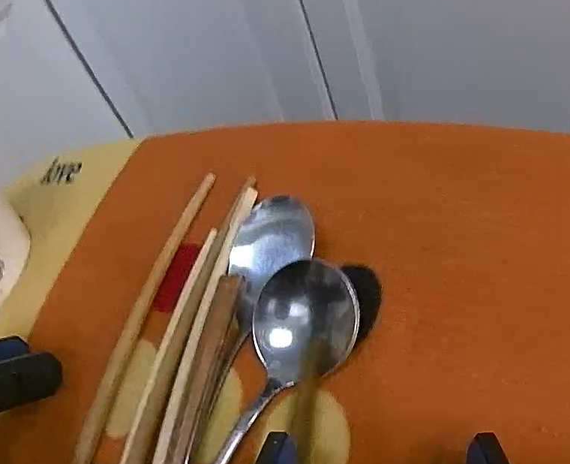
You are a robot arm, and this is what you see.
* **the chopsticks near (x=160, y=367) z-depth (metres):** 0.171
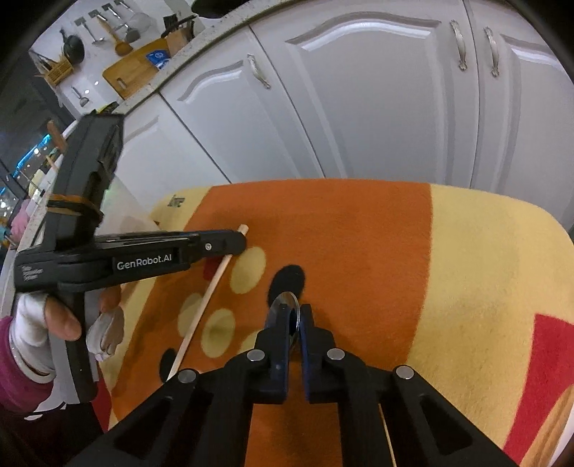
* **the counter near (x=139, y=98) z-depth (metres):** 0.459
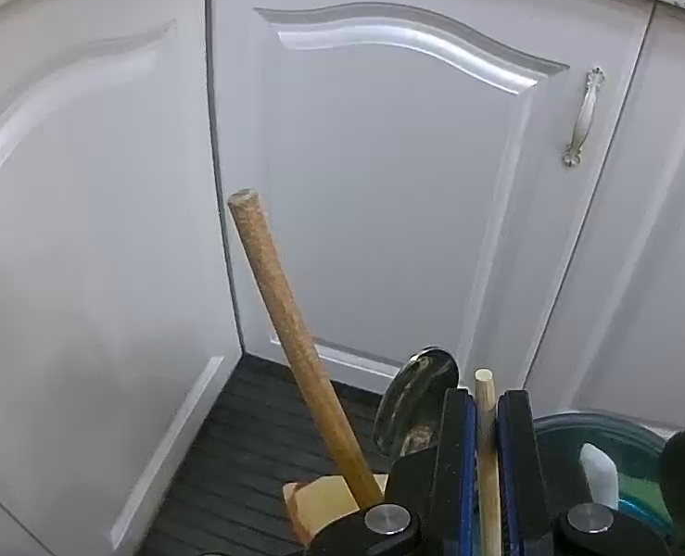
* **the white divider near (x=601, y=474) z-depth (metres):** 0.163
